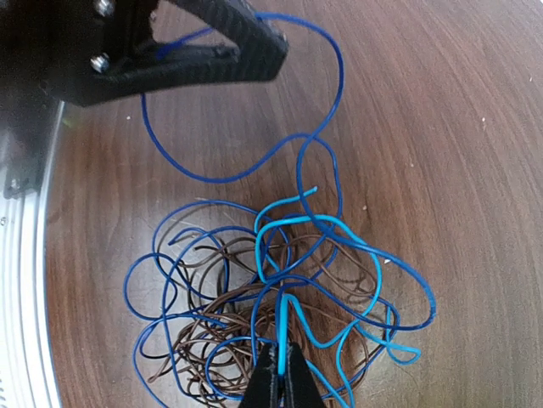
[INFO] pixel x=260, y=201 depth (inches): 8
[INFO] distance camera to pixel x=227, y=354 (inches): 7
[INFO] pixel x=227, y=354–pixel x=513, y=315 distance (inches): 8
